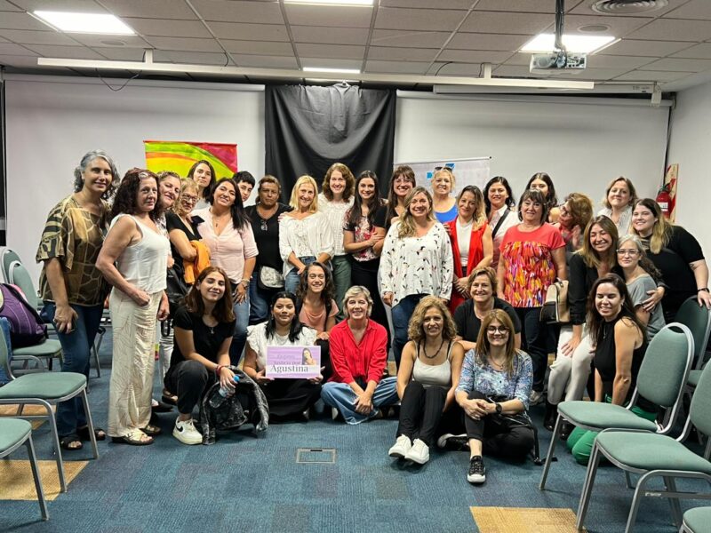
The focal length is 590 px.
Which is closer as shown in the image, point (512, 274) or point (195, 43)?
point (512, 274)

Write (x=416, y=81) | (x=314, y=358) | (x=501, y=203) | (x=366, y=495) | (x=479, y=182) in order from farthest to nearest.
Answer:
(x=479, y=182) > (x=416, y=81) > (x=501, y=203) > (x=314, y=358) > (x=366, y=495)

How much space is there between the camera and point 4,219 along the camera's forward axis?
643 centimetres

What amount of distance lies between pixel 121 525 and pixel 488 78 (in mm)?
4511

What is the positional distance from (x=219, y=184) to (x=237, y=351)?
1108mm

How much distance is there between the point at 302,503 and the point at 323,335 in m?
1.45

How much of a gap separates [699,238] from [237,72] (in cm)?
487

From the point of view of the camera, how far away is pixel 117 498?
8.30 feet

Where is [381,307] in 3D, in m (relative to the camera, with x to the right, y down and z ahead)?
(0.20, 0.32, 4.52)

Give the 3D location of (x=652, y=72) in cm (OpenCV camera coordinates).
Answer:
(279, -182, 553)

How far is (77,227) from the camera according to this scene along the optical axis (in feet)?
9.35

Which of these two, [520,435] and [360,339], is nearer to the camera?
[520,435]

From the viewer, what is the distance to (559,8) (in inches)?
143

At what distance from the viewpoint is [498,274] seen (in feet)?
12.8

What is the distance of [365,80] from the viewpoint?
17.4 ft

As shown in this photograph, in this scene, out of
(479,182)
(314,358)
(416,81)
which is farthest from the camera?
(479,182)

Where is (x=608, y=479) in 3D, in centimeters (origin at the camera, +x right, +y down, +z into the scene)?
(122, 103, 285)

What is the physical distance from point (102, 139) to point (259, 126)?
170cm

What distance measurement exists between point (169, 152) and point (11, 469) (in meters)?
4.27

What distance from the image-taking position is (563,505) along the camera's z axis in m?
2.58

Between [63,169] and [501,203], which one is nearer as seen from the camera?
[501,203]

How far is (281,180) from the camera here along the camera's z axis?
6.32 m

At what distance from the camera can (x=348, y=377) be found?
3.63m
